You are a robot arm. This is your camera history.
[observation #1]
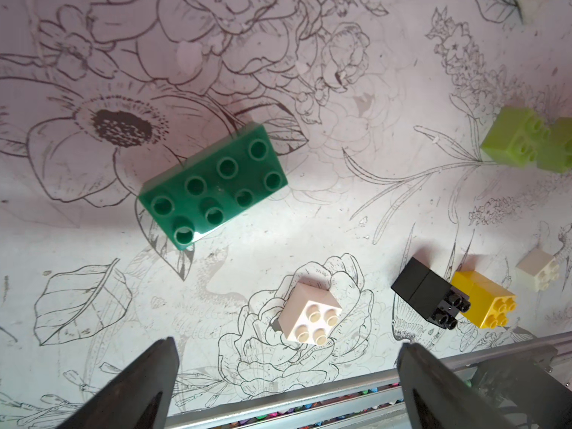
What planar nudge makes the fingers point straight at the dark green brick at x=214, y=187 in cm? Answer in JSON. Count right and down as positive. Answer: {"right_cm": -3.5, "down_cm": -4.5}
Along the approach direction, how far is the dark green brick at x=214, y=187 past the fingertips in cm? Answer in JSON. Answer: {"estimate_cm": 4.7}
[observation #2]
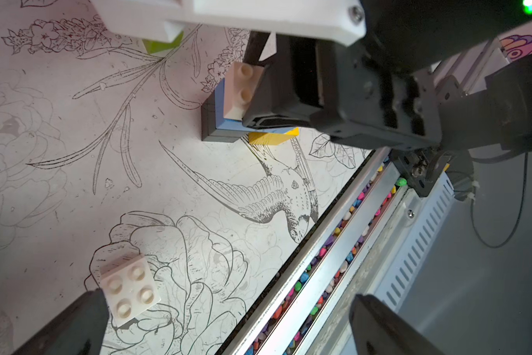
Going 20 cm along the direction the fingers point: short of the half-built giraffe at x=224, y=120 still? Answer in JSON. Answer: {"estimate": false}
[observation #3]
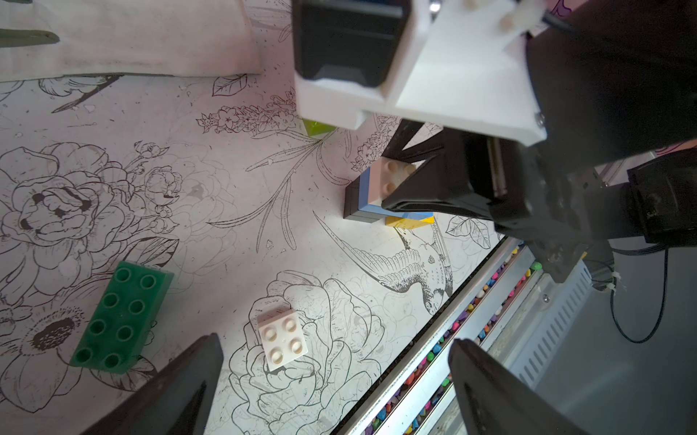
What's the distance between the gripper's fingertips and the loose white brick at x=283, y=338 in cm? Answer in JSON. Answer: {"estimate_cm": 11.2}
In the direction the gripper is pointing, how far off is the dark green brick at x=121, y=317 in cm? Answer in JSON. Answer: {"estimate_cm": 5.5}
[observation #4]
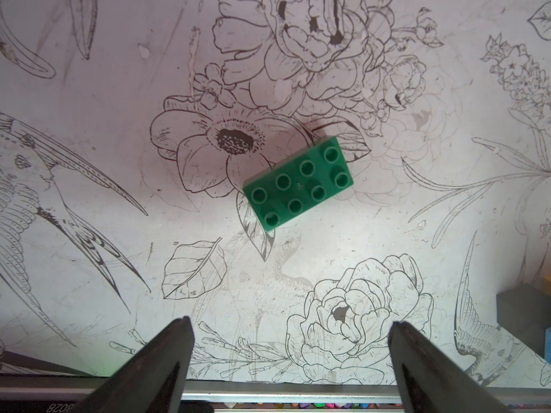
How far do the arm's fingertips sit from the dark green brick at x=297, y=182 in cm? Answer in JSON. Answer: {"estimate_cm": 7.7}
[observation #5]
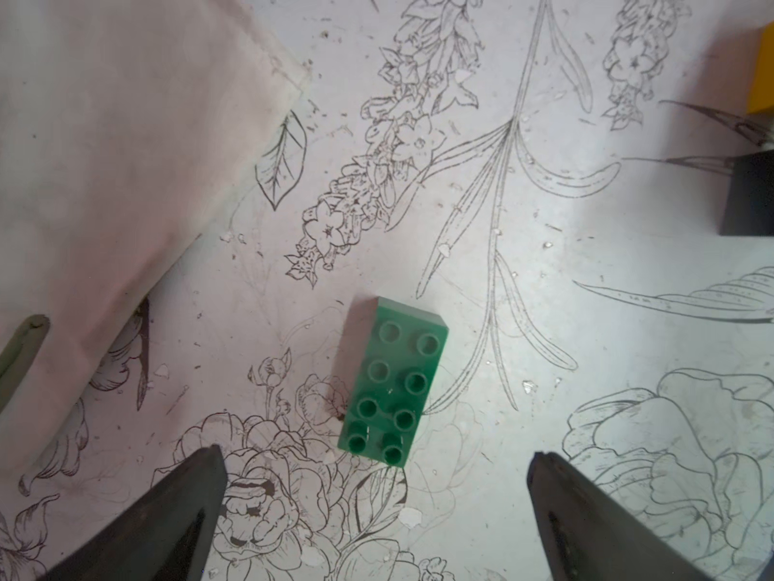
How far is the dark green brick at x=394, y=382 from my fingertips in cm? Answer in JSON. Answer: {"estimate_cm": 4.5}
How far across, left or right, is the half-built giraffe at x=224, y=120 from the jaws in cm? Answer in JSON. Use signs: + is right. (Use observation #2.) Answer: {"right_cm": -0.5}
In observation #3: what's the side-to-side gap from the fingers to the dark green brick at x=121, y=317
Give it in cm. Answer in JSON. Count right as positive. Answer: {"right_cm": -14.5}
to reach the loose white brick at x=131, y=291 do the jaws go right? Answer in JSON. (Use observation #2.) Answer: {"estimate": false}
